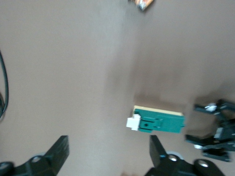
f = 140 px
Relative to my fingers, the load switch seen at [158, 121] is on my right.
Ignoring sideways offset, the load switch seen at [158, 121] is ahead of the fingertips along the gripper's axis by 16 cm.
